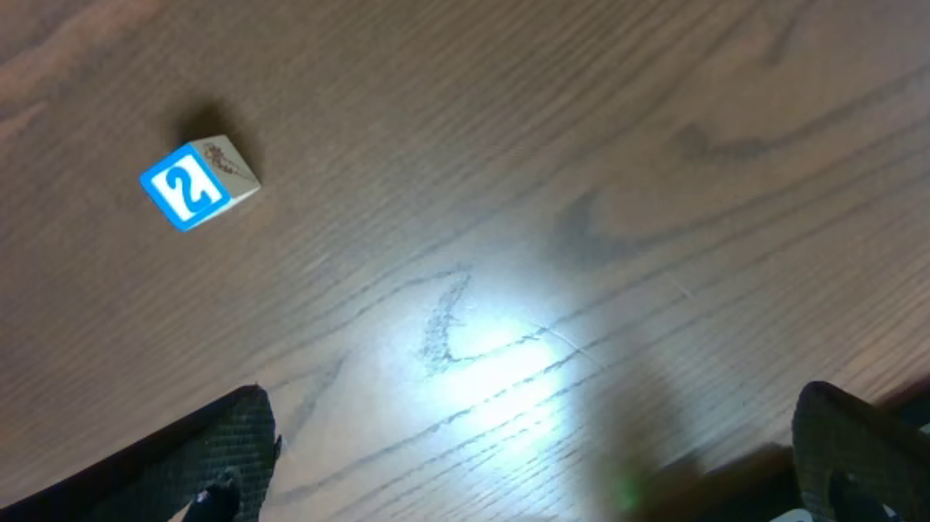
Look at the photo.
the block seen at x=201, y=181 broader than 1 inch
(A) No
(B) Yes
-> (B)
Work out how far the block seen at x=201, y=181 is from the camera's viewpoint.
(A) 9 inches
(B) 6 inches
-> (A)
